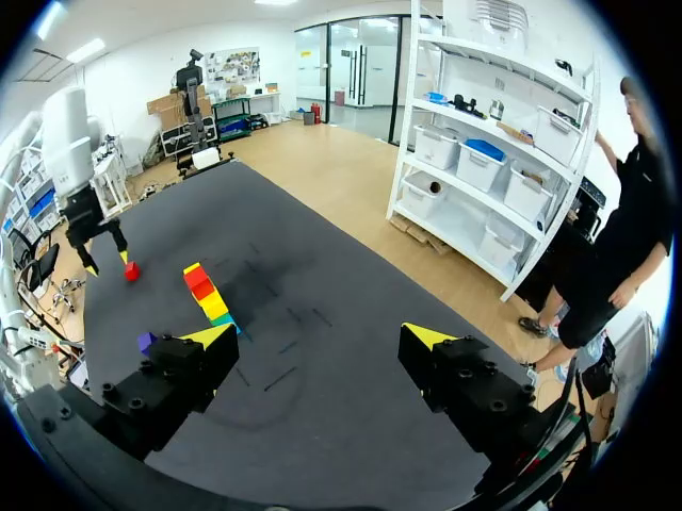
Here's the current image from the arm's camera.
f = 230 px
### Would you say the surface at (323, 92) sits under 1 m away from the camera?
no

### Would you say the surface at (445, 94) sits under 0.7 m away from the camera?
no

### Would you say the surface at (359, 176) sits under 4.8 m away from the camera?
yes

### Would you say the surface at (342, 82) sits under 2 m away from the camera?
no

